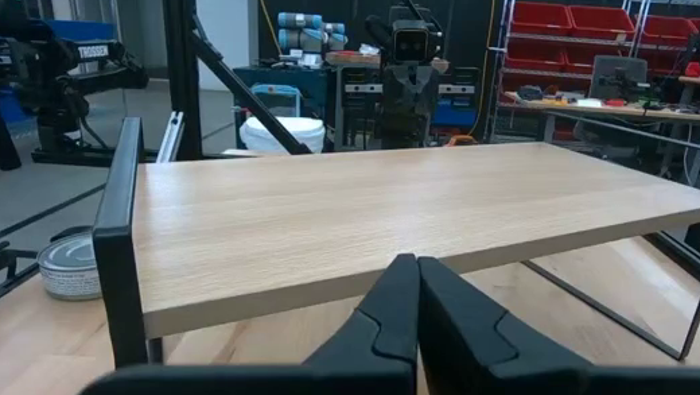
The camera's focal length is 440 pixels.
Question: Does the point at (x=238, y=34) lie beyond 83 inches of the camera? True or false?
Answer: True.

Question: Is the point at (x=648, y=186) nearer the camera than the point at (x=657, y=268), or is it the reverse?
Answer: The point at (x=648, y=186).

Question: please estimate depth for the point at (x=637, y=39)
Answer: Around 136.8 inches.

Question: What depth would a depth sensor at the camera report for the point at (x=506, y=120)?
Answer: Around 141.4 inches.

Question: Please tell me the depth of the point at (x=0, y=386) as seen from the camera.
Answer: Around 12.4 inches.

